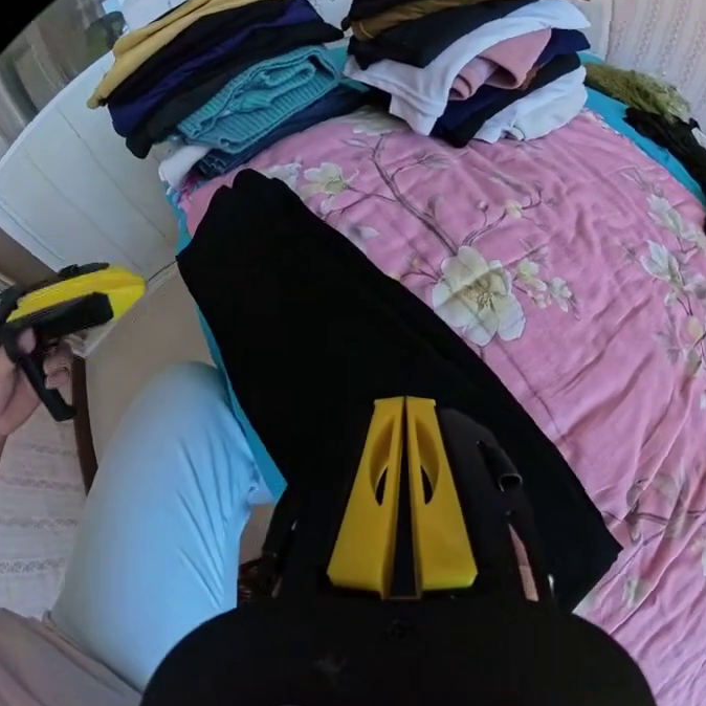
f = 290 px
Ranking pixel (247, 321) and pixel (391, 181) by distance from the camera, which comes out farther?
Pixel (391, 181).

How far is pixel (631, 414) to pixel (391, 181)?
34.4 centimetres.

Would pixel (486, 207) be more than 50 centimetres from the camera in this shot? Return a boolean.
False

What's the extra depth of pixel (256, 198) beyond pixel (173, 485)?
9.0 centimetres.

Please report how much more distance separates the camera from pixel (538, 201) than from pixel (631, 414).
9.4 centimetres.

